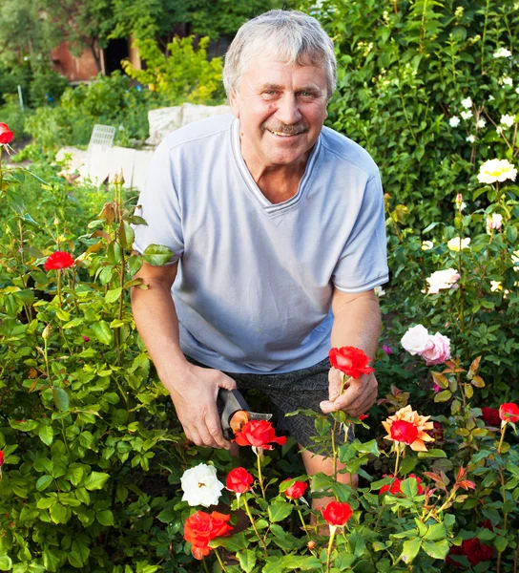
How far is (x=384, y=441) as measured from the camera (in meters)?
2.26

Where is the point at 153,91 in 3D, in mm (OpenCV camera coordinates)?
(-1875, -3439, 13047)

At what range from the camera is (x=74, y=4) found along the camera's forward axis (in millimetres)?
20531

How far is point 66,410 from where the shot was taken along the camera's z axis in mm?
1609

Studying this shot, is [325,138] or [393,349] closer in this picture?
[325,138]

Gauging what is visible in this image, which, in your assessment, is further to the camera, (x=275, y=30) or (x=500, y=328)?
(x=500, y=328)

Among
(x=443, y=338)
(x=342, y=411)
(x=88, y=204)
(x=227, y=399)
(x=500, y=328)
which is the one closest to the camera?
(x=342, y=411)

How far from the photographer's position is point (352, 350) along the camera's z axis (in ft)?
4.45

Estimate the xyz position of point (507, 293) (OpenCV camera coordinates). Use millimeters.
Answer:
(876, 25, 2619)

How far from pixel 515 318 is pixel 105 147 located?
8.06 metres

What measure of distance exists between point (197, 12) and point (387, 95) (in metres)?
16.6

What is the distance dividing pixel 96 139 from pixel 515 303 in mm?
8944

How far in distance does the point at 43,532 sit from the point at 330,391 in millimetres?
726

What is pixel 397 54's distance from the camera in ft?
13.5

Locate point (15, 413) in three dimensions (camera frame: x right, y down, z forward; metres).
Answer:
(-0.62, 0.32, 1.88)

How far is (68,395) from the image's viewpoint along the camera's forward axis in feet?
5.41

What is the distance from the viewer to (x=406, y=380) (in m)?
2.60

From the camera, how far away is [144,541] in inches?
75.4

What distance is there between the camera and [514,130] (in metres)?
4.12

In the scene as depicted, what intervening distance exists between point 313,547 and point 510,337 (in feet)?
4.90

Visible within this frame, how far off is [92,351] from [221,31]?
1989 cm

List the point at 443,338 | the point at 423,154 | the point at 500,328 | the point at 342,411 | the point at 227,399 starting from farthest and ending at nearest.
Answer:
1. the point at 423,154
2. the point at 500,328
3. the point at 443,338
4. the point at 227,399
5. the point at 342,411

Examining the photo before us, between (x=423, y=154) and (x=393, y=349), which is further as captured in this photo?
(x=423, y=154)
